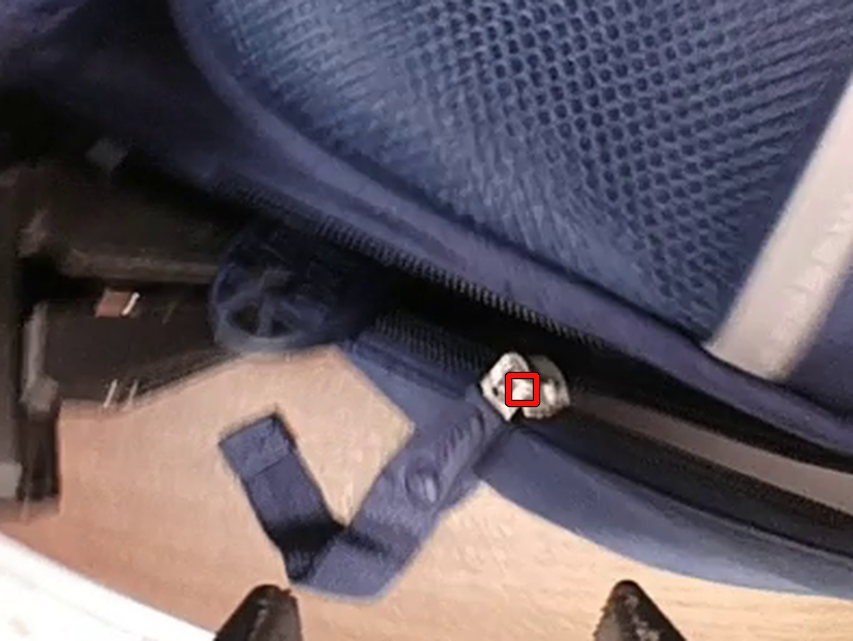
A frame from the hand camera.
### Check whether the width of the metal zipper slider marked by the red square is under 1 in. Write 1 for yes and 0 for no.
1

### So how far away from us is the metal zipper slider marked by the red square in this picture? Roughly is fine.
Somewhere near 5 in.

